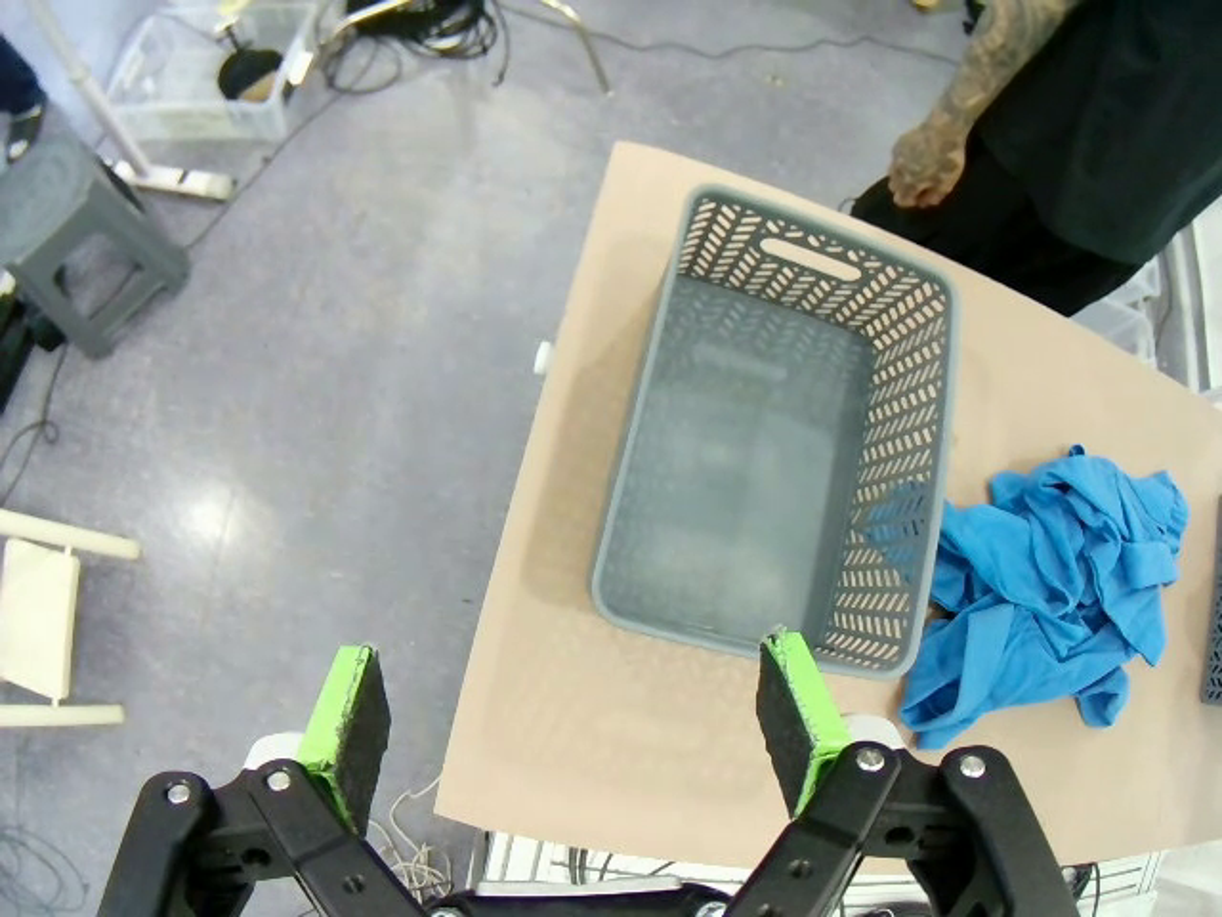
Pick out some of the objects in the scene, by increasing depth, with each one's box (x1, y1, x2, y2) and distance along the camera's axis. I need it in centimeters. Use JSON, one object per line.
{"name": "blue cloth", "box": [901, 447, 1188, 749], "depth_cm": 51.6}
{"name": "gray plastic basket", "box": [592, 187, 955, 678], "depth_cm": 55.8}
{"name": "gray plastic stool", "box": [0, 138, 189, 357], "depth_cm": 93.2}
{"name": "white chair", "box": [0, 510, 139, 728], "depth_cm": 101.2}
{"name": "black cable", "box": [0, 342, 69, 506], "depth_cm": 122.3}
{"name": "clear plastic bin", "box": [107, 2, 317, 141], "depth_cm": 141.8}
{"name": "black cable", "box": [321, 34, 403, 96], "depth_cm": 149.3}
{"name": "clear plastic bin", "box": [1073, 260, 1163, 367], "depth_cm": 170.2}

